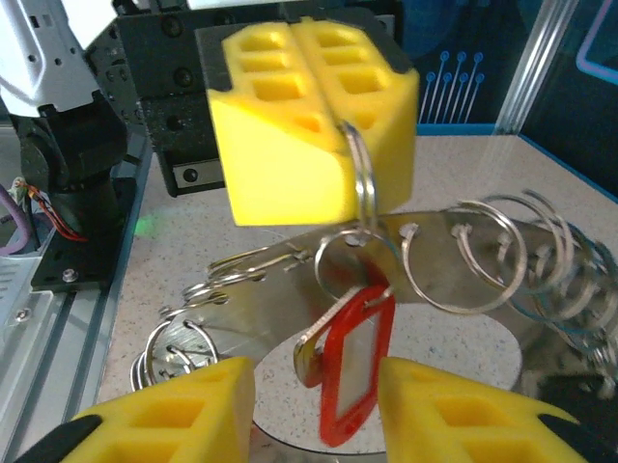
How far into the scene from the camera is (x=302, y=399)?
296 mm

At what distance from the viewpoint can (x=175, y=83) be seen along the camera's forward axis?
128 millimetres

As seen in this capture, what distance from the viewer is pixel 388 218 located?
0.280ft

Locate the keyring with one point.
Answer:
(455, 256)

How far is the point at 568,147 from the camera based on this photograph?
0.71 m

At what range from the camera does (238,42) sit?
10.0 cm

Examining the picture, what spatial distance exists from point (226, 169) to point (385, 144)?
3.8 cm

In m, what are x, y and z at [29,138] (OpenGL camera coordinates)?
(-0.241, 0.083, -0.321)

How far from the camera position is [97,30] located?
0.22m

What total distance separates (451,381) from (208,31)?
0.11m

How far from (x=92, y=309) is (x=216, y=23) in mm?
315

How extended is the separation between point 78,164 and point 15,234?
0.15 meters

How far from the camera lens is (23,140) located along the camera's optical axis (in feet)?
1.07

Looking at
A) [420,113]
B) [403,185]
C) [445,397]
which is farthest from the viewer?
[420,113]

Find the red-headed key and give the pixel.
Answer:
(352, 362)

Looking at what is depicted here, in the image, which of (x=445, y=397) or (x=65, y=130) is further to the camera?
(x=65, y=130)

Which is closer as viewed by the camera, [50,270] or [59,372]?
[59,372]

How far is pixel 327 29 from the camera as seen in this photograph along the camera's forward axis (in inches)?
4.20

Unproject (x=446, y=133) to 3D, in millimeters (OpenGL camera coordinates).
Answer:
(290, 217, -802)
